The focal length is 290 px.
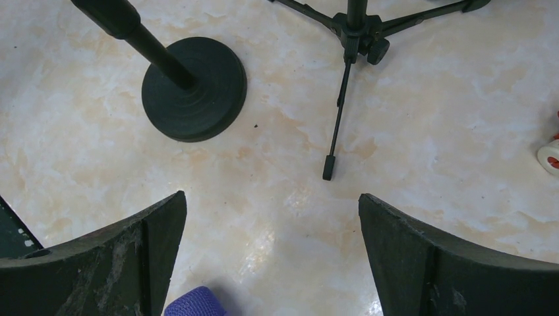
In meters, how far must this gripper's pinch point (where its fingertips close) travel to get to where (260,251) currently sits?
0.12

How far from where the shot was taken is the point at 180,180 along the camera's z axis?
28.2 cm

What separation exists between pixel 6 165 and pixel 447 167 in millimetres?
468

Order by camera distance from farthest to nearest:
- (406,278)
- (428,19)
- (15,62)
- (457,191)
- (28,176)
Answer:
1. (15,62)
2. (28,176)
3. (428,19)
4. (457,191)
5. (406,278)

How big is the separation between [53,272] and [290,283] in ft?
0.69

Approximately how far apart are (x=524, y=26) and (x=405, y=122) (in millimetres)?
131

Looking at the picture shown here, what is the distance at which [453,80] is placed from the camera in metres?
0.25

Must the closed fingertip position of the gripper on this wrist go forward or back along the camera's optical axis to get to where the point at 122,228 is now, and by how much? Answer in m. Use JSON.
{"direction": "back", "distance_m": 0.055}

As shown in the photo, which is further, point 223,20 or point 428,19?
point 223,20

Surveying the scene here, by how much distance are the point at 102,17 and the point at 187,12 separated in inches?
6.47

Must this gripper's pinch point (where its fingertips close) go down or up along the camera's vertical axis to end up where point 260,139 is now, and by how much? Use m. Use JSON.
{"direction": "up", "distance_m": 0.040}

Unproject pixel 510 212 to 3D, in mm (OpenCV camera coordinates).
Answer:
(181, 41, 221)

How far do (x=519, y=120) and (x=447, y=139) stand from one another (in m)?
0.06

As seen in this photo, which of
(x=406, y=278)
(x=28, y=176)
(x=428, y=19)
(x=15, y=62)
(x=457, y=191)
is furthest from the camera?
(x=15, y=62)

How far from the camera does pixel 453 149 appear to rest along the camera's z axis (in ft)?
0.78

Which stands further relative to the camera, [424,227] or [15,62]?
[15,62]

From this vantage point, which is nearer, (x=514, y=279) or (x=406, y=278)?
(x=514, y=279)

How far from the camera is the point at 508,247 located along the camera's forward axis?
21.7 cm

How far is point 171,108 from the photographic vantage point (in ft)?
0.94

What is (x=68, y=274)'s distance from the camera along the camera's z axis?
0.06 metres

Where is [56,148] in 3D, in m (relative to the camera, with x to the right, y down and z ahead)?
(-0.253, -0.013, 0.320)

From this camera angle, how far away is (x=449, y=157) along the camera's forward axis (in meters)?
0.24

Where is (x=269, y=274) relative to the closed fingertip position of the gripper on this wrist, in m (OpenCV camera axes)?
(-0.005, 0.080, 0.099)

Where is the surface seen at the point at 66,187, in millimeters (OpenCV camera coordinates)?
(-232, 30, 307)

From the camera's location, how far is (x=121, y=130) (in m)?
0.31

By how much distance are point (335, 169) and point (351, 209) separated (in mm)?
37

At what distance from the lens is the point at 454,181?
0.765 feet
